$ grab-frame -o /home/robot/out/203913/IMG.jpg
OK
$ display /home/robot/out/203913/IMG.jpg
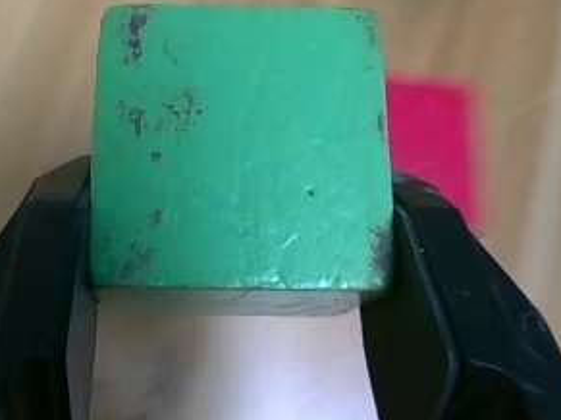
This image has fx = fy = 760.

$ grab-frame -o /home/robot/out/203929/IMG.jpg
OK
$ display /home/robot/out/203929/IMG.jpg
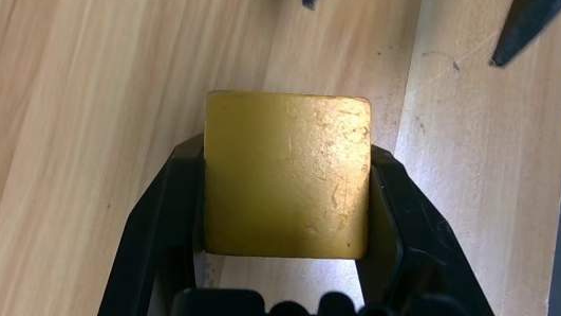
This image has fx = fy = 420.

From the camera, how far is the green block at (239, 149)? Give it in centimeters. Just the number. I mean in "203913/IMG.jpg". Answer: 10.1
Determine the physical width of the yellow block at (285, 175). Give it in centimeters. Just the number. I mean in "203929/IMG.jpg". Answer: 3.9
